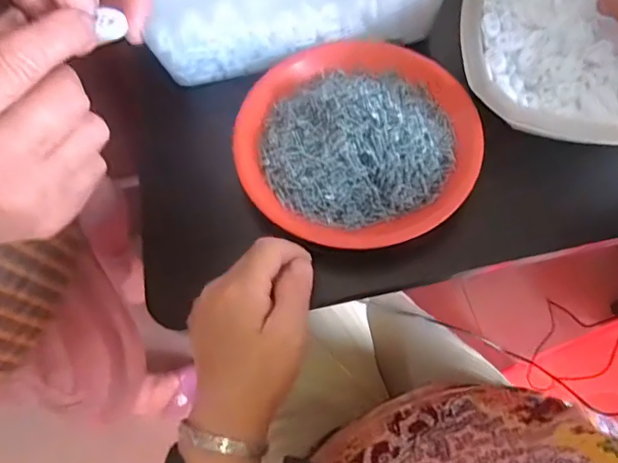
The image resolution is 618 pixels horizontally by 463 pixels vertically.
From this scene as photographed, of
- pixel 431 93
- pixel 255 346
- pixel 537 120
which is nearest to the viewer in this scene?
pixel 255 346

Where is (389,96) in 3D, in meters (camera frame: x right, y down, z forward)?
(0.066, -0.109, 0.406)

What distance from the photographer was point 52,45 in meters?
0.229

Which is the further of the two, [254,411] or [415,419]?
[415,419]

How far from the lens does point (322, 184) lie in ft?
1.275

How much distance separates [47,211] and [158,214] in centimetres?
27.1

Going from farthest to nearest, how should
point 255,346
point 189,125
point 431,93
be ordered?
point 189,125 > point 431,93 > point 255,346

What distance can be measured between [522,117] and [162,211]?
342 millimetres

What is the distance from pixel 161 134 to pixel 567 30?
0.363 metres

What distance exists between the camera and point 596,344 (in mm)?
791

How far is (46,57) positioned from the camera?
22.5 cm

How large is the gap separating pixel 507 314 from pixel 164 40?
89.5 centimetres

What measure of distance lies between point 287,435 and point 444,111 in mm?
334

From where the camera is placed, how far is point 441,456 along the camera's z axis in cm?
32.7

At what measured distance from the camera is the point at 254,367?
29.9 cm

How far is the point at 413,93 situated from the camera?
0.426 metres

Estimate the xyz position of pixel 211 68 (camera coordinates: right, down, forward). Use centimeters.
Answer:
(-8.6, -14.5, 45.7)

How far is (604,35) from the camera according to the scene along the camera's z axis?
370 millimetres

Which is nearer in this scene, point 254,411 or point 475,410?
point 254,411

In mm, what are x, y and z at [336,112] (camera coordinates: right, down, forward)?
(22, -94, 397)

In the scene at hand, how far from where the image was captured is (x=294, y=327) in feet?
1.013

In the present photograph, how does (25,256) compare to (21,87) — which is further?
(25,256)

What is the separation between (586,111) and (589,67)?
4.0 cm
